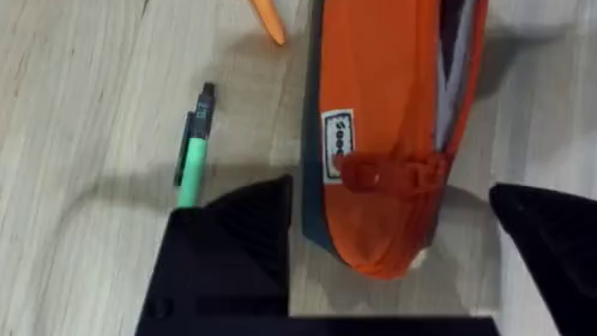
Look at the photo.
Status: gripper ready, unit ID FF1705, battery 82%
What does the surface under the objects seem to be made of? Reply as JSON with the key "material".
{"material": "wood or wood-look laminate"}
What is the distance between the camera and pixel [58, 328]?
around 23.6 cm
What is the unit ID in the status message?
FF1705
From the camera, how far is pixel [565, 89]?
around 28.5 cm
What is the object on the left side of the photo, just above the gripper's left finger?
A green and black pen
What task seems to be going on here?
Probably putting pens in a pouch
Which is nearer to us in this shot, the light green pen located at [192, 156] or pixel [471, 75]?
pixel [471, 75]
